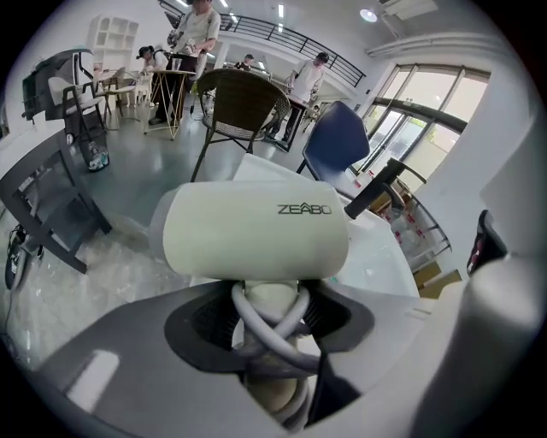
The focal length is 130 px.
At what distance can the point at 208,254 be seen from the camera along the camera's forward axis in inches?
2.61

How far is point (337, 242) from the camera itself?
6.6 centimetres

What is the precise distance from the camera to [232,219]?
6.7 centimetres

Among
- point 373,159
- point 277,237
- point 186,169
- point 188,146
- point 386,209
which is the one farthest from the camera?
point 373,159

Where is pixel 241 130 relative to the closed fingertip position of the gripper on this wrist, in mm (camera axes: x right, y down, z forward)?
(-169, -531, 518)

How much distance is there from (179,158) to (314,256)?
4.163ft

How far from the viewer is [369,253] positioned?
0.326m

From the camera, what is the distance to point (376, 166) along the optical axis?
2.796 metres

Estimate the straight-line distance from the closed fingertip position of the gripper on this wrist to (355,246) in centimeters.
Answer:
30.6

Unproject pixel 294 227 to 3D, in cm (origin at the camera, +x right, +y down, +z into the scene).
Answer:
(1.2, 0.6, 6.6)

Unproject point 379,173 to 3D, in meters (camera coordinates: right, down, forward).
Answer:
(0.256, -0.102, 0.241)

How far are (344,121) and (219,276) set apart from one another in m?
0.952

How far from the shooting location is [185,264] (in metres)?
0.068

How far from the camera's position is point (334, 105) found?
0.564 meters

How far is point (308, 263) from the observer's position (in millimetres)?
68

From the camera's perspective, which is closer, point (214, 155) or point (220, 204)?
point (220, 204)

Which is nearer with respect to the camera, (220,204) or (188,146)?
(220,204)

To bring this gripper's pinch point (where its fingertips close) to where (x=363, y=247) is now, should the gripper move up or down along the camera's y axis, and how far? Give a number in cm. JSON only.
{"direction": "down", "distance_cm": 3.7}

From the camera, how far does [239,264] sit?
0.222 ft

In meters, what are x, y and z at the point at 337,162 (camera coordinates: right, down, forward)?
(0.450, -0.363, 0.779)

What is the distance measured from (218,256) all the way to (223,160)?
1267 millimetres

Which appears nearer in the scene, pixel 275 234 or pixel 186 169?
pixel 275 234

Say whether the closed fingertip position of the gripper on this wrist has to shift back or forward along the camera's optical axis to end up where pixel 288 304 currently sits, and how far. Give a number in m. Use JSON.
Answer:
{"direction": "back", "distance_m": 0.040}

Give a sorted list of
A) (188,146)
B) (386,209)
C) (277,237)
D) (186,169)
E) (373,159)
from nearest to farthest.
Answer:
(277,237), (186,169), (188,146), (386,209), (373,159)

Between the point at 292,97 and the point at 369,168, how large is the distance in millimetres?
2981

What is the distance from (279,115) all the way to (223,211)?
31.65 inches

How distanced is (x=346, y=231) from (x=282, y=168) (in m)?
0.270
